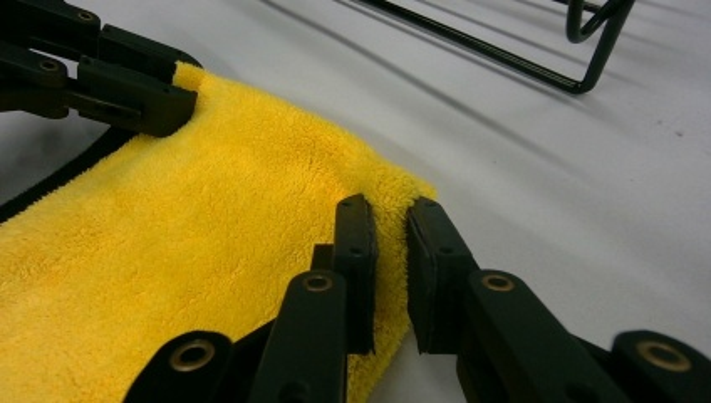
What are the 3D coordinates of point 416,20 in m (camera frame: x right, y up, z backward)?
(0.027, 0.080, -0.161)

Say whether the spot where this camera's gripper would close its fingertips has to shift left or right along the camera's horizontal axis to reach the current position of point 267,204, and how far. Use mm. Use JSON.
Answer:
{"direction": "left", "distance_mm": 35}

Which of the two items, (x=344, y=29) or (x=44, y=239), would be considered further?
(x=344, y=29)

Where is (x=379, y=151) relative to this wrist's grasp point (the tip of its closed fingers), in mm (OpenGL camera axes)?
(0, 25, -23)

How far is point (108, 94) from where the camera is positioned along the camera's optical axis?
0.441ft

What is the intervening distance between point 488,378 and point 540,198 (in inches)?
2.78

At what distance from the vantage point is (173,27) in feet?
0.700

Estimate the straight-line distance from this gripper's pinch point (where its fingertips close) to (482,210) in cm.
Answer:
3.2

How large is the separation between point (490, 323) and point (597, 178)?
0.080 metres

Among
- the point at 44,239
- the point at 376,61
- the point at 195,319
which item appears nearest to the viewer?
the point at 195,319

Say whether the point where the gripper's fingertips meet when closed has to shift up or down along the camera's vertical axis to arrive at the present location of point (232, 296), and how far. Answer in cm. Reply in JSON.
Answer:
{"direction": "down", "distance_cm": 1.9}

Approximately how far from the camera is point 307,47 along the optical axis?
17.3cm

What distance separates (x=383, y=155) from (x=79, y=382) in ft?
0.362

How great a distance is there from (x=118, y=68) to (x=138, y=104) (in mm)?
19

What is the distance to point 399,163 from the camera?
0.430 ft

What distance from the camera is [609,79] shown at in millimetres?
125

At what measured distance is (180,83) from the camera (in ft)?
0.505

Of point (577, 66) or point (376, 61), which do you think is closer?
point (577, 66)

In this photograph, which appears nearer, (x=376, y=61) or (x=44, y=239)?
(x=44, y=239)

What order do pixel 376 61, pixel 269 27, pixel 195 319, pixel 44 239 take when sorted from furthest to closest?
1. pixel 269 27
2. pixel 376 61
3. pixel 44 239
4. pixel 195 319

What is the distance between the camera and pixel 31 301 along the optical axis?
108 mm

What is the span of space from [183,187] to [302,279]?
0.258 feet

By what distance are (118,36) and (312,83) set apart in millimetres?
81

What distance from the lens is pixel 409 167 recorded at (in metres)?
0.129

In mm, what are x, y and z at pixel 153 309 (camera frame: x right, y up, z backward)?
(-55, -30, -99)

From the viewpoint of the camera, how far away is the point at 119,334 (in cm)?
9.7

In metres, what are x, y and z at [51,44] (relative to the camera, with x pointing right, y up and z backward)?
(-0.123, 0.064, -0.147)
